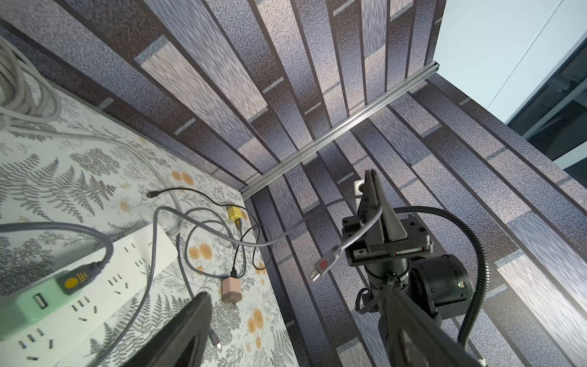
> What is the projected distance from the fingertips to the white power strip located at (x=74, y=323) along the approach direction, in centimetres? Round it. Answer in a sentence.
The approach depth from the fingertips to the white power strip located at (x=74, y=323) is about 7 centimetres.
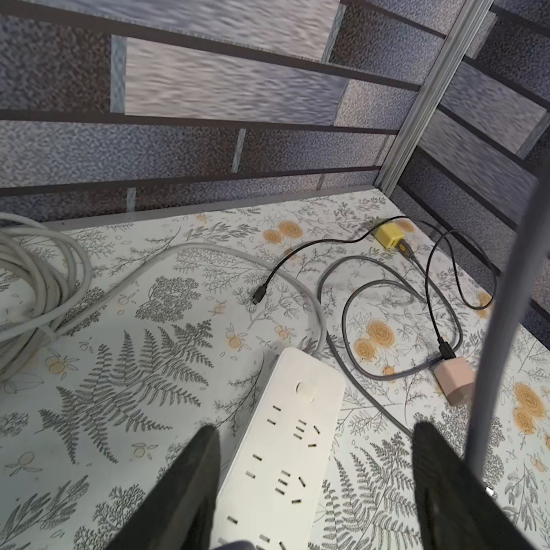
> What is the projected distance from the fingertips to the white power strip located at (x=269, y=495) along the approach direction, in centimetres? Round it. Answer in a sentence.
The approach depth from the fingertips to the white power strip located at (x=269, y=495) is about 9 centimetres.
